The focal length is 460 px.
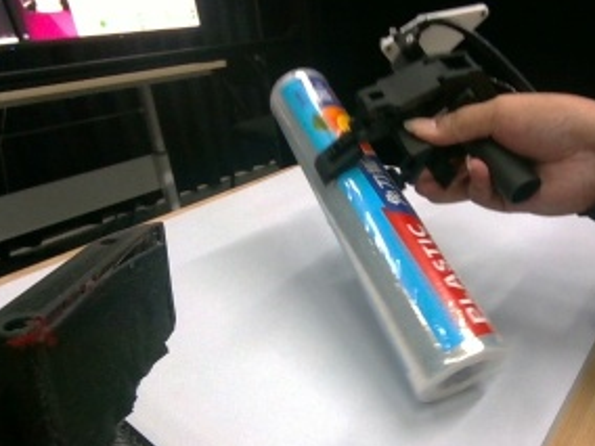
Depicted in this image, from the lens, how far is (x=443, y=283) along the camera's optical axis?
25.3 centimetres

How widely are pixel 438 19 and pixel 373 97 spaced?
0.227ft

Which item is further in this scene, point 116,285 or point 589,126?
point 589,126

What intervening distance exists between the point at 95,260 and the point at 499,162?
0.26m

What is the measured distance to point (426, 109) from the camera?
0.31 m

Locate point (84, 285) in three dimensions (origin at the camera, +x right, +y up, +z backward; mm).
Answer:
(-32, -10, -73)

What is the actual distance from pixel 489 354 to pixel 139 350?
0.672ft

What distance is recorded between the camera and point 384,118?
12.04 inches

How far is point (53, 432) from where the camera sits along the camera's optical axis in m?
0.07

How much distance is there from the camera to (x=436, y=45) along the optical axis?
12.55 inches

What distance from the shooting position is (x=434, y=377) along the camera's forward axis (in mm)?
234

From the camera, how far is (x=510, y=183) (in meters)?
0.27

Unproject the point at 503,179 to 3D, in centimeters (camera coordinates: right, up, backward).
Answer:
(12.9, 2.7, -27.2)

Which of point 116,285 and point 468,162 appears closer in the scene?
point 116,285

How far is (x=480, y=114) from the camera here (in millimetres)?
275

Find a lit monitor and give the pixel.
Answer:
(109, 3)

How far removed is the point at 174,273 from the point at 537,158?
0.34 m

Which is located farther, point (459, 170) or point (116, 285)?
point (459, 170)
